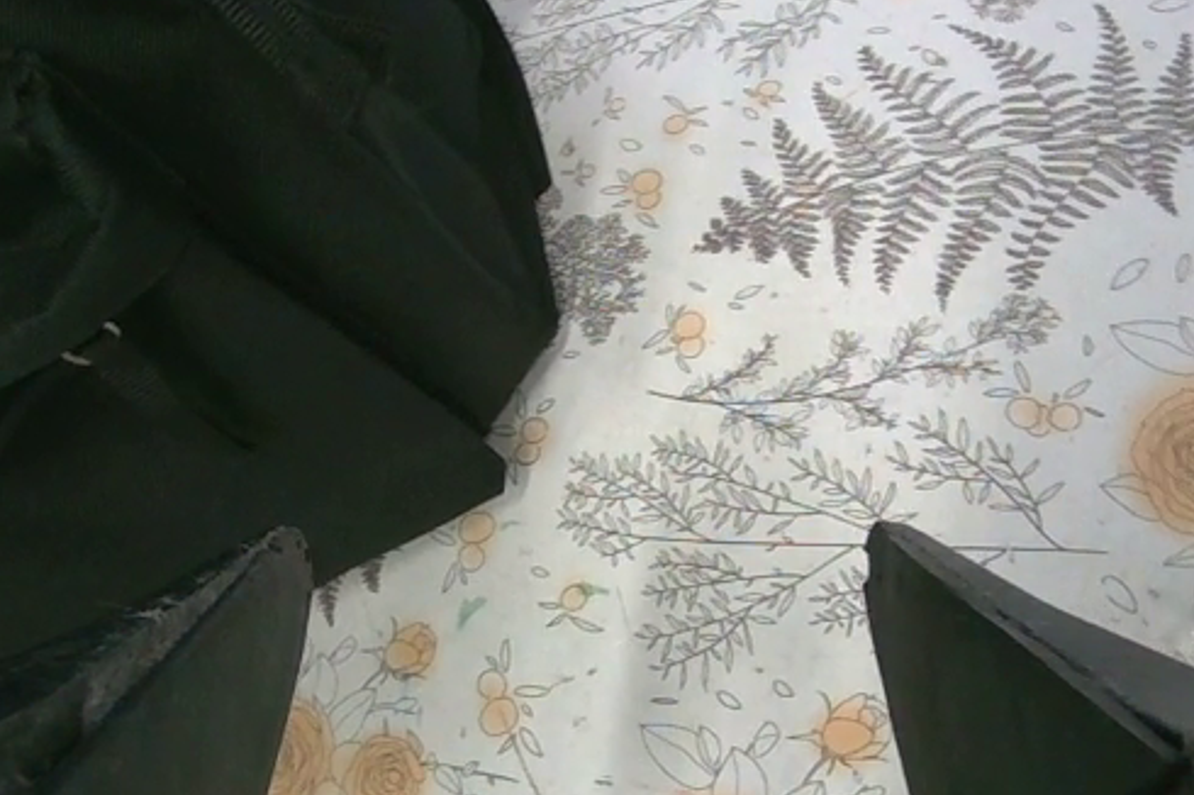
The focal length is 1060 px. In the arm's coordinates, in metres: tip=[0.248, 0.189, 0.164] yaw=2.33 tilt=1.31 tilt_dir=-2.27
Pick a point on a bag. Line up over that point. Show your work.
Bag: at (52, 276)
Where the gripper would land: (819, 706)
Gap right in the image ≈ -0.108 m
Gap up in the image ≈ 0.065 m
Image right, in the arm's axes = (cos(yaw), sin(yaw)) = (cos(2.33), sin(2.33)) = (-0.688, 0.725)
Image up, in the arm's axes = (-sin(yaw), cos(yaw)) = (-0.725, -0.688)
Move = gap right × image right + gap up × image up = -0.108 × (-0.688, 0.725) + 0.065 × (-0.725, -0.688) = (0.027, -0.123) m
New position = tip + move = (0.248, 0.189) + (0.027, -0.123) = (0.275, 0.066) m
Length of the move = √(0.027² + (-0.123)²) = 0.126 m
Already lined up (within 0.02 m)? 0.126 ≥ 0.02, so no
